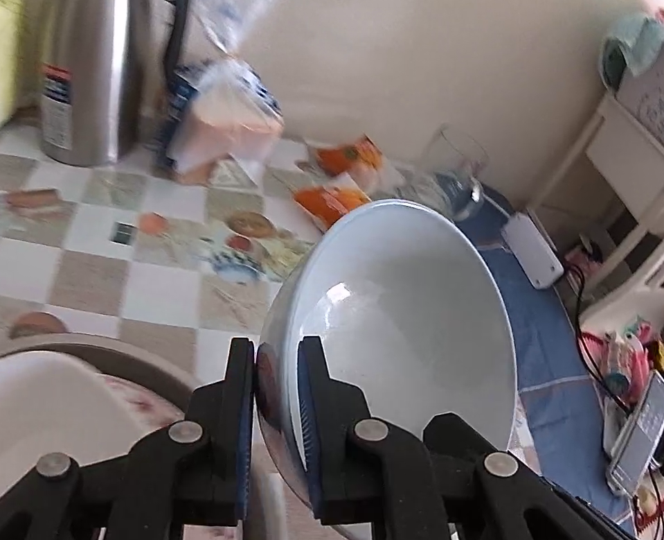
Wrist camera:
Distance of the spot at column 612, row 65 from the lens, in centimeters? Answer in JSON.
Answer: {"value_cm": 53.4}
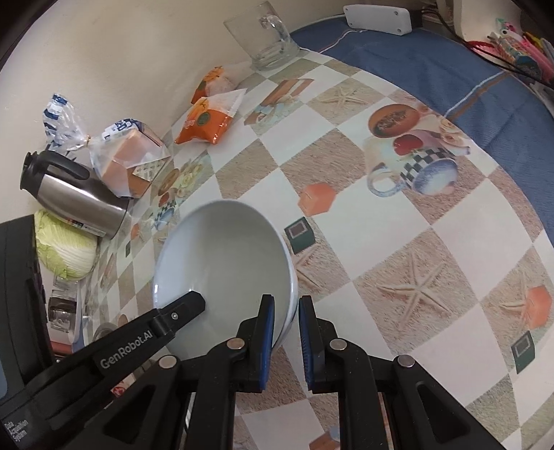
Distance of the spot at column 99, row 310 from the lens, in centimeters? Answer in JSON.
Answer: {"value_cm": 33.9}
